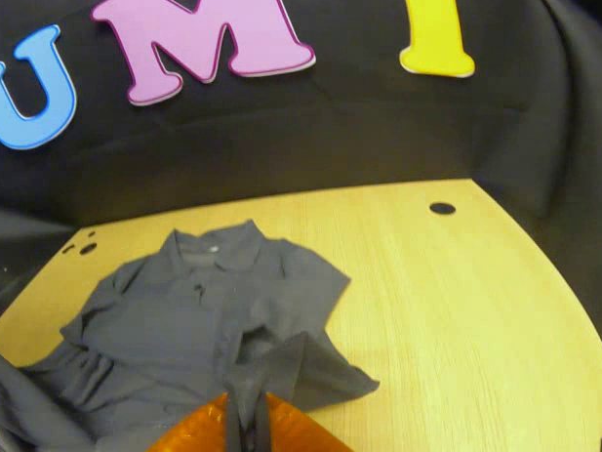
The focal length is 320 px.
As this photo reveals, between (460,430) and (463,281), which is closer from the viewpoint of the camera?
(460,430)

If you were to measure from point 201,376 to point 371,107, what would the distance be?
1.948ft

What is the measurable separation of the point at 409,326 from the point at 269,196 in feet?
1.613

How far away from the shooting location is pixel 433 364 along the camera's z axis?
299mm

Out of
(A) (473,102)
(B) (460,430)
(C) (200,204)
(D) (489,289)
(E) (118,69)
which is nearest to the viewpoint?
(B) (460,430)

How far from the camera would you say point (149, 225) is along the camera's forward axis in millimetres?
730

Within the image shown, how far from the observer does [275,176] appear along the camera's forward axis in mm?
702

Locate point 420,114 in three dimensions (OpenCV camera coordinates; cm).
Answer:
(25.6, -26.5, 58.7)

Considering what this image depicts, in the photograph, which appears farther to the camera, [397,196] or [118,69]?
[397,196]

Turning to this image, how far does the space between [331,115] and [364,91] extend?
9.0 cm

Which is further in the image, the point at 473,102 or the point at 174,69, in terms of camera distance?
the point at 473,102

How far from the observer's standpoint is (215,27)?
435mm

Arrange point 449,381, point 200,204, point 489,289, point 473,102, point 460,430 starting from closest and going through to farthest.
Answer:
point 460,430, point 449,381, point 489,289, point 473,102, point 200,204

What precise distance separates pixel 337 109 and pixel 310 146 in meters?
0.110

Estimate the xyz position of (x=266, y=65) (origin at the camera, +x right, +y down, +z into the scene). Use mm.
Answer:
(-45, -332, 503)

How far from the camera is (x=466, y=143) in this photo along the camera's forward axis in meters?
0.633

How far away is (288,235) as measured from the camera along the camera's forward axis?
0.588 meters

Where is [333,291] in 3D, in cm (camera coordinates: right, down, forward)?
(4.6, 10.1, 42.5)

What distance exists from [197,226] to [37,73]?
56.1 cm

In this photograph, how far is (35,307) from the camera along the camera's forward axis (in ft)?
1.625

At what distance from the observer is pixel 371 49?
0.484m

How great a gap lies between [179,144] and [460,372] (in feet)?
2.182

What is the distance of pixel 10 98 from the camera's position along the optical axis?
0.418 metres
